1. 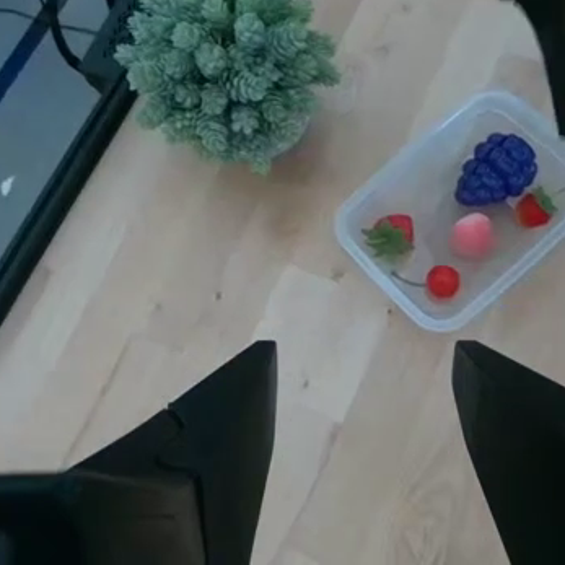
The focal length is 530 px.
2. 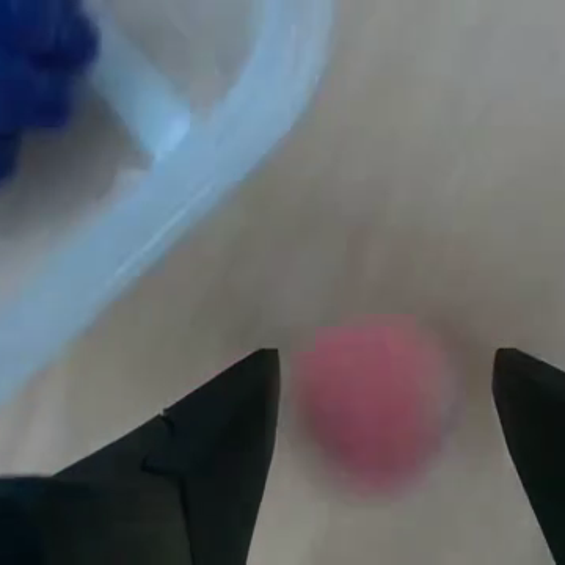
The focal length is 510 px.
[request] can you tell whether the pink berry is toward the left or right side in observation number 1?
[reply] right
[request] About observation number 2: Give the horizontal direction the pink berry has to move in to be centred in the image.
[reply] left
